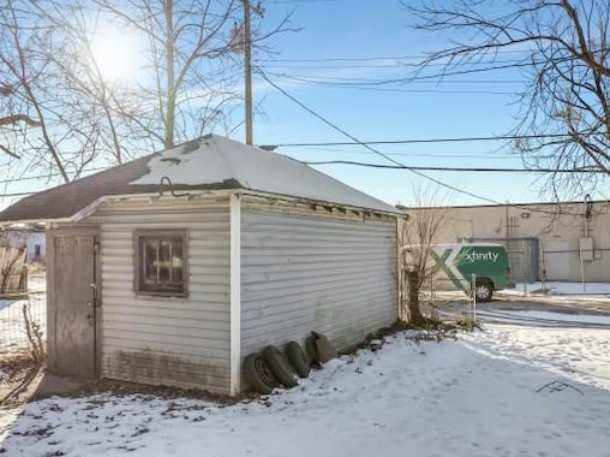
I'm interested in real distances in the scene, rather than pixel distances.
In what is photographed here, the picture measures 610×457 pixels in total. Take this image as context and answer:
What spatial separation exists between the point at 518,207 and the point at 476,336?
1798cm

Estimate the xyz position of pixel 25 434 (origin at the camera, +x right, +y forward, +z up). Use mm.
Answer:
(-2933, 5566, -2167)

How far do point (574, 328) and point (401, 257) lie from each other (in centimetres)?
449

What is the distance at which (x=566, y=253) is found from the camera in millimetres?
26500

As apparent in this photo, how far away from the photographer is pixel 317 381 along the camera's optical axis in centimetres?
770

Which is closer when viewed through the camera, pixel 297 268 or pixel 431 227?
pixel 297 268

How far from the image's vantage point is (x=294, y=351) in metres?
7.95

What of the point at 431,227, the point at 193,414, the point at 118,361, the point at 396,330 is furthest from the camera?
the point at 431,227

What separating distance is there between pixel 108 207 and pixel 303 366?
378 centimetres

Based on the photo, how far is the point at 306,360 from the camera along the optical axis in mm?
8168

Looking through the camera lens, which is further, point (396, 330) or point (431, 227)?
point (431, 227)

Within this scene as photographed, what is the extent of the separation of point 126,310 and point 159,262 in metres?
0.92

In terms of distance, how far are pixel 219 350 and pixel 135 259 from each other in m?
1.91

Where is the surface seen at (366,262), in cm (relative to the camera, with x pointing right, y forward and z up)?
(133, 1126, -74)

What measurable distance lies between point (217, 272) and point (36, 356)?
3976 millimetres

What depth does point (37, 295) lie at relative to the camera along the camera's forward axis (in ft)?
70.5

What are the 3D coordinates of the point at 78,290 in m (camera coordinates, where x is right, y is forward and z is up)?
(-3.54, 8.29, -0.97)

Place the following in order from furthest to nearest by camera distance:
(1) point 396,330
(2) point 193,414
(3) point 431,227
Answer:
1. (3) point 431,227
2. (1) point 396,330
3. (2) point 193,414

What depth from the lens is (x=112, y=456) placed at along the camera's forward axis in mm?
4939

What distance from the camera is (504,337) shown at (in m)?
11.4

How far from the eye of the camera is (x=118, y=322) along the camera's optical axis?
7903 mm

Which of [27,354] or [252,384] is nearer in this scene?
[252,384]

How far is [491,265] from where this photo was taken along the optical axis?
19022 mm
